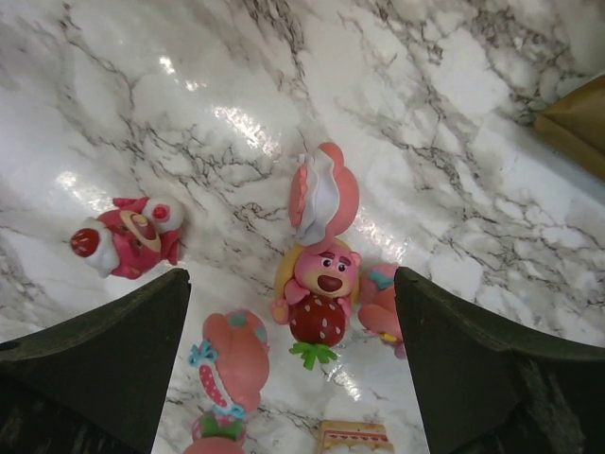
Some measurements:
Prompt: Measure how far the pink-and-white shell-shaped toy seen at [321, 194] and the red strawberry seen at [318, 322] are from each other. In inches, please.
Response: 3 in

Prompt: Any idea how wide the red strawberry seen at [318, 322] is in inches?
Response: 1 in

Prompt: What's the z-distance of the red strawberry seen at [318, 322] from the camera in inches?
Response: 8 in

